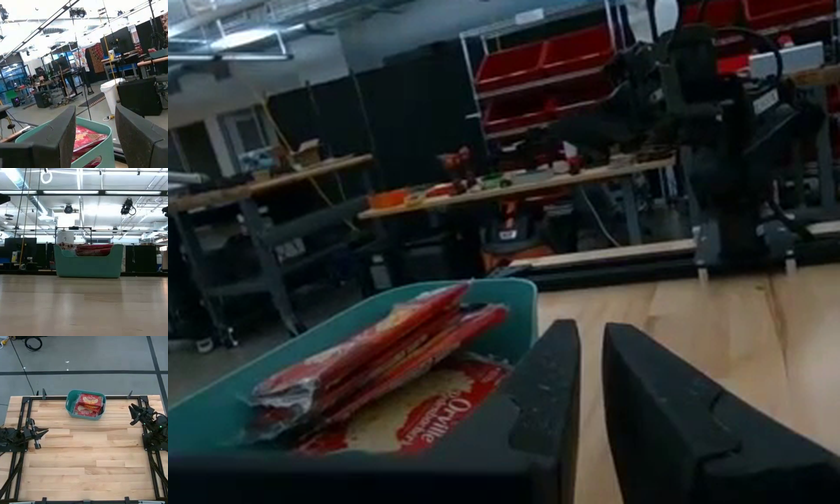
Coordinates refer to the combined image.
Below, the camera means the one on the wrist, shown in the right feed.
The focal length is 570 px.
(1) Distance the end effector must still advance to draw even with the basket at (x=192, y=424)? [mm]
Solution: I'd say 221 millimetres.
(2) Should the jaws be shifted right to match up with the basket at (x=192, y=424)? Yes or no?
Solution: No.
